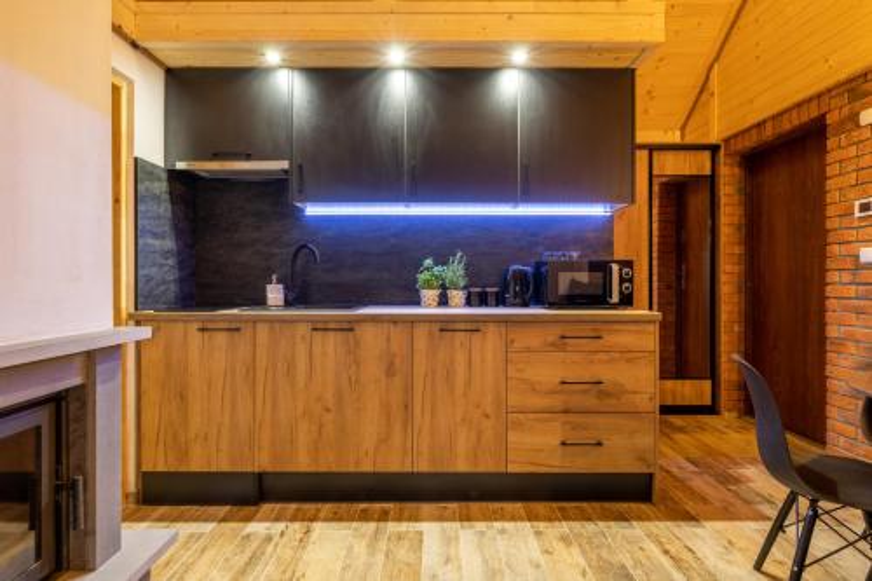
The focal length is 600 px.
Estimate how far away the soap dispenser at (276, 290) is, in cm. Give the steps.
Edge pixels: (275, 273), (275, 307)
Actual size ≈ 19.2 cm
Size in the image = 307 − 273 = 34 px
Depth = focal length × actual size ÷ size in the image = 600 × 19.2 ÷ 34 = 338.8 cm
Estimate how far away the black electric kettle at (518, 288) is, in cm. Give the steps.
Edge pixels: (518, 264), (518, 306)
Actual size ≈ 23.6 cm
Size in the image = 306 − 264 = 42 px
Depth = focal length × actual size ÷ size in the image = 600 × 23.6 ÷ 42 = 337.1 cm
